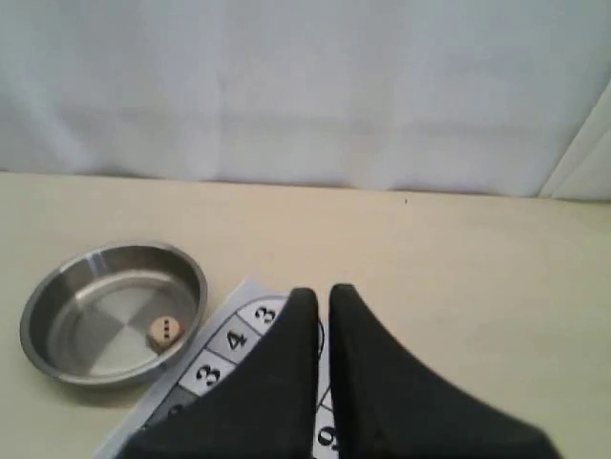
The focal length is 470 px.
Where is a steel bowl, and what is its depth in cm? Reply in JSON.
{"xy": [88, 317], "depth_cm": 51.0}
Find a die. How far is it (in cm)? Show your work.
Position in the image: (164, 330)
Edge pixels: (149, 345), (175, 319)
Span in the image = √((175 - 149)² + (345 - 319)²) = 37 px
Actual span ≈ 3.6 cm
Depth = focal length × actual span / span in the image = 470 × 3.6 / 37 = 45.7 cm
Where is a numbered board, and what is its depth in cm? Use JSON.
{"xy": [249, 311], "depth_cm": 52.8}
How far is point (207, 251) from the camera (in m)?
0.59
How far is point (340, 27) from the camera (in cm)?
52.6
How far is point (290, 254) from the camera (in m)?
0.59
